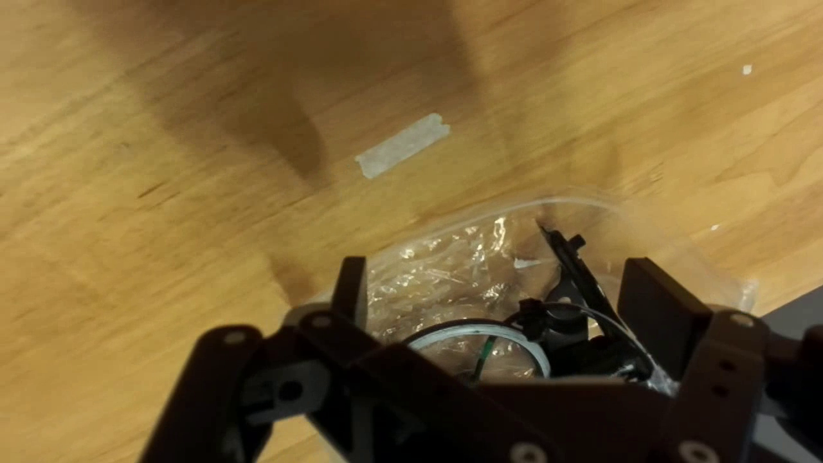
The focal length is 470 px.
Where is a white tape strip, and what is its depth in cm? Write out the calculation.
Pixel: (403, 146)
Edges: (361, 169), (443, 122)
Size in the image = √((443 − 361)² + (169 − 122)²) = 95 px
Actual size ≈ 4.0 cm
Depth = focal length × actual size / size in the image = 470 × 4.0 / 95 = 19.8 cm
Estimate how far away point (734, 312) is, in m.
0.120
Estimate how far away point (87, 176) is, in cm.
16.9
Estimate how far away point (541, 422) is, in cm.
8.5
